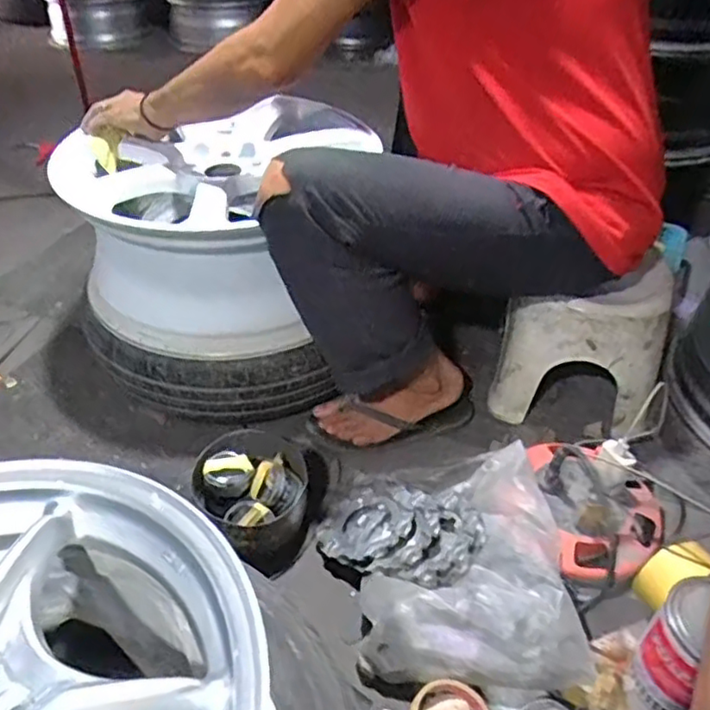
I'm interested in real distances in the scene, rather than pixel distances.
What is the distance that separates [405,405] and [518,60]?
47.7 cm

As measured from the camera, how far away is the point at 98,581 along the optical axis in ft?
1.78

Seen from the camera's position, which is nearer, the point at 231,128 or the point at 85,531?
the point at 85,531

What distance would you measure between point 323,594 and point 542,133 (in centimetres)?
60.9

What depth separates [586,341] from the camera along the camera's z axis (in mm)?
899

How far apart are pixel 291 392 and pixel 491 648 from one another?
45.3cm

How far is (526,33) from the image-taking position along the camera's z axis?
69.8 centimetres

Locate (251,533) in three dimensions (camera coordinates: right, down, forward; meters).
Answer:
(-0.129, 0.223, 0.794)

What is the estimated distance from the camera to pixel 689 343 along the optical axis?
3.226ft

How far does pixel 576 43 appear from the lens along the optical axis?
2.273ft

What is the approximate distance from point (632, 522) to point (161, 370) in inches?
26.76

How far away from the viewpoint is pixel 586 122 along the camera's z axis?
0.72 m

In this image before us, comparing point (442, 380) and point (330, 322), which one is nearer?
point (330, 322)

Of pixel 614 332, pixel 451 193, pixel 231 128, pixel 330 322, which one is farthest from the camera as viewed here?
pixel 231 128

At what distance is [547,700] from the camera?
667 millimetres

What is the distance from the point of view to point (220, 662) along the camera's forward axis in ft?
1.33

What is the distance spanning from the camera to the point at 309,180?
2.210ft

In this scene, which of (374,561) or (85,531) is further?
(374,561)

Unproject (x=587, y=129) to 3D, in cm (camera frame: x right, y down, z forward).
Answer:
(25.9, -25.2, 72.5)

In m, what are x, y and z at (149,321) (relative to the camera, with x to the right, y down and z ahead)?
(-0.295, -0.048, 0.916)

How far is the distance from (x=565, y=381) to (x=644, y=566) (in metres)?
0.34

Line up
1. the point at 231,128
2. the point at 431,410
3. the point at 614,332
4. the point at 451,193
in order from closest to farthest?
the point at 451,193 < the point at 614,332 < the point at 431,410 < the point at 231,128

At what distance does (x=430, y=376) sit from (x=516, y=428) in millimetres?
170
